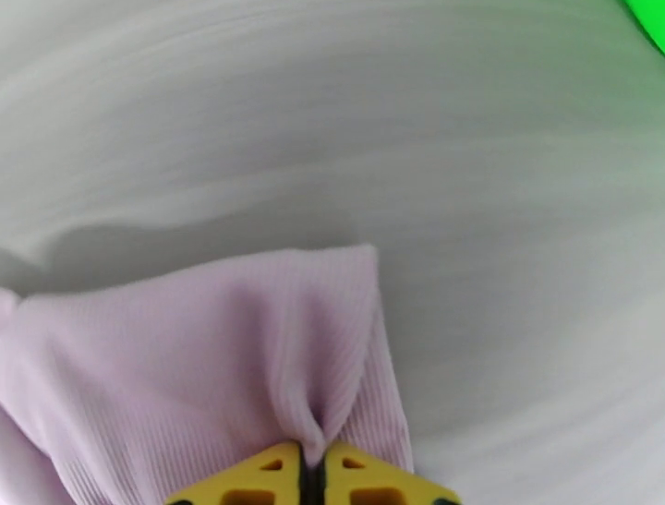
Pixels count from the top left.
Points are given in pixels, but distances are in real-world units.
**Measure the straight-line distance from pixel column 584, row 54 to pixel column 355, row 179.**
0.087 m.

**How distant is pixel column 172, row 131 from pixel column 38, row 20?**
0.076 m.

**So is pixel column 355, row 179 further from the camera than 0.052 m, would you say?**
Yes.

**How far does the camera sit from pixel column 172, row 131?**
0.084 m.

**Not the pixel distance, the real one: how far is pixel column 244, row 61 from pixel column 134, row 201?**
0.043 m.

**Tell me how far into the scene pixel column 584, row 54 sits, measured from the camera.**
0.087 m.

**Depth of pixel column 608, row 255 from the viewer?**
0.092 m.

